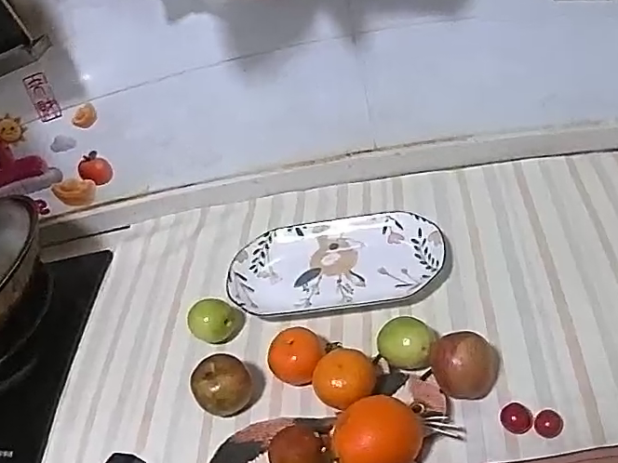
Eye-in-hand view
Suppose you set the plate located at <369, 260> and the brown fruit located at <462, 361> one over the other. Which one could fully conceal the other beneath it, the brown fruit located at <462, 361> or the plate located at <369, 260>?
the plate
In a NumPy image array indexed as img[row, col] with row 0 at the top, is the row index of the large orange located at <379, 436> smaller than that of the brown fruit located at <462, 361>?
no
